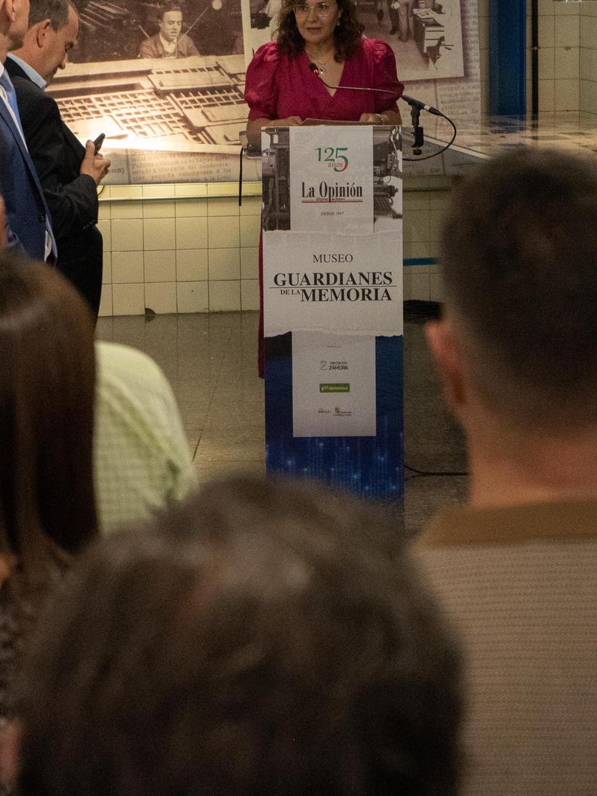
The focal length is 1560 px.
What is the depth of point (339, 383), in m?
5.254
